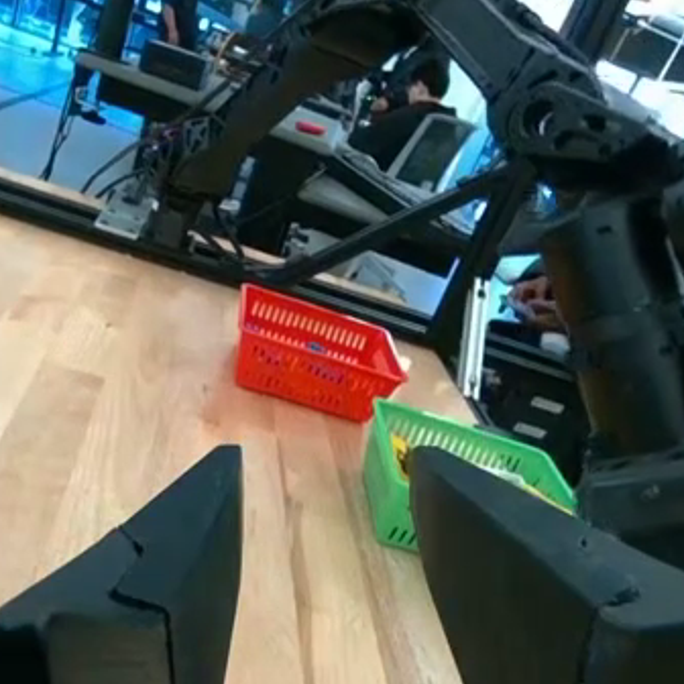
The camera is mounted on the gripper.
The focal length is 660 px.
The span of the red basket located at <314, 357> from edge to edge is 14.1 cm.
A string stretched from the green basket located at <422, 428> to the red basket located at <314, 357> would measure 10.7 cm.
The camera sees the red basket located at <314, 357> at a depth of 55.5 cm.
